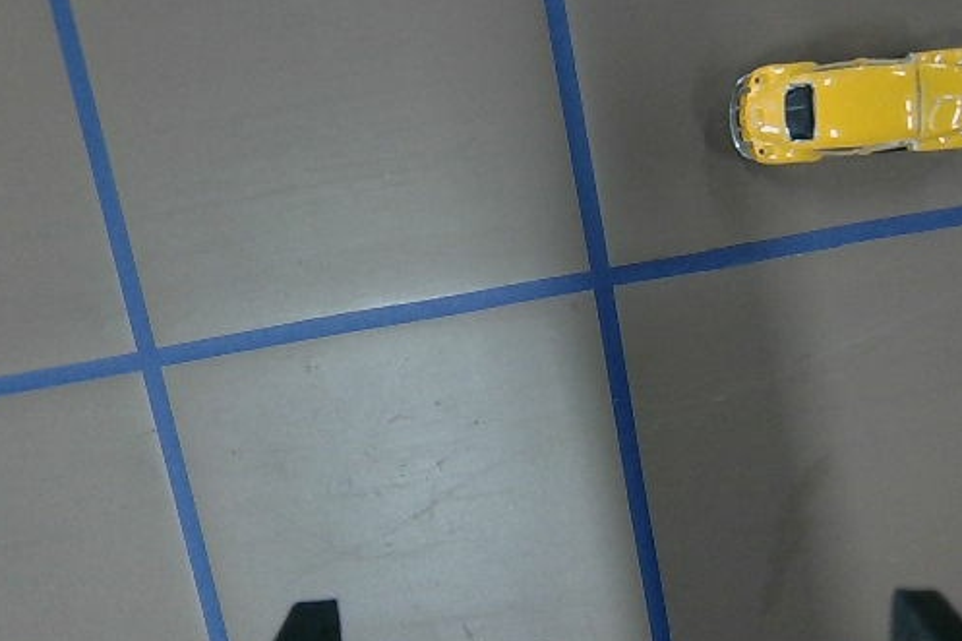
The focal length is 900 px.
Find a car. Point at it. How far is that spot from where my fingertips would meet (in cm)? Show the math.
Where the fingertips would meet: pixel (608, 617), depth ≈ 16.0 cm
Car: pixel (928, 99), depth ≈ 42.5 cm
Ahead = object depth - fingertip depth = 42.5 - 16.0 = 26.5 cm
Right of the fingertips ≈ 17.1 cm
Down from the fingertips ≈ -14.9 cm
Distance = √(ahead² + right² + down²) = √(26.5² + 17.1² + (-14.9)²) = 34.9 cm
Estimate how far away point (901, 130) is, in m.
0.426
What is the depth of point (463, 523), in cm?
48.6
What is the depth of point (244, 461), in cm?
48.0
